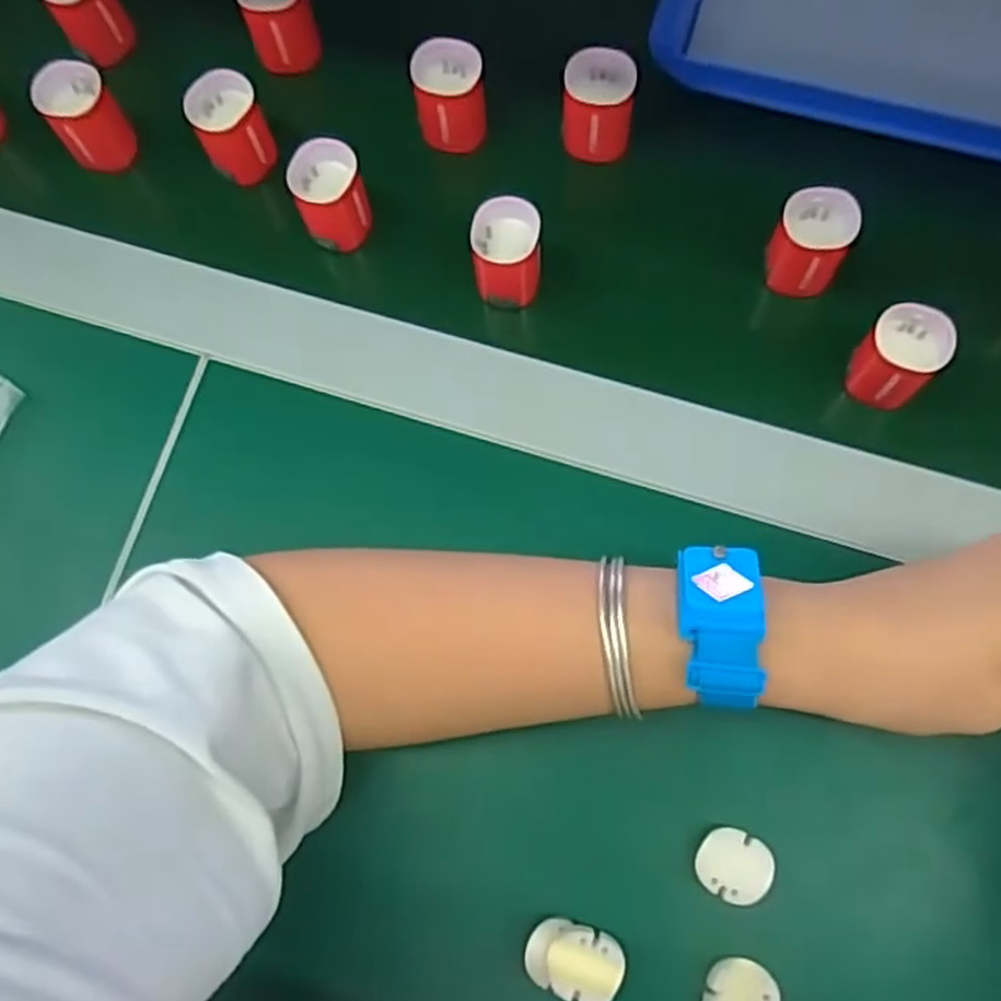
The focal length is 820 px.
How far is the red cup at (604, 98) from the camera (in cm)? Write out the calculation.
Edge pixels: (601, 46), (597, 164)
Actual size: about 5.3 cm
Size in the image = sqrt((601 - 597)^2 + (164 - 46)^2) = 118 px
Distance from the camera = focal length * actual size / size in the image = 820 * 5.3 / 118 = 36.8 cm
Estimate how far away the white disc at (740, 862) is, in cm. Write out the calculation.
Edge pixels: (693, 866), (776, 866)
Actual size: about 3.1 cm
Size in the image = 776 - 693 = 83 px
Distance from the camera = focal length * actual size / size in the image = 820 * 3.1 / 83 = 30.6 cm
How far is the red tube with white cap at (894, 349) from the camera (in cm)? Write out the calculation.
Edge pixels: (936, 308), (866, 406)
Actual size: about 4.9 cm
Size in the image = sqrt((936 - 866)^2 + (406 - 308)^2) = 120 px
Distance from the camera = focal length * actual size / size in the image = 820 * 4.9 / 120 = 33.5 cm
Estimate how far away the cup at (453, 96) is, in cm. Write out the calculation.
Edge pixels: (445, 37), (453, 154)
Actual size: about 5.3 cm
Size in the image = sqrt((453 - 445)^2 + (154 - 37)^2) = 117 px
Distance from the camera = focal length * actual size / size in the image = 820 * 5.3 / 117 = 37.1 cm
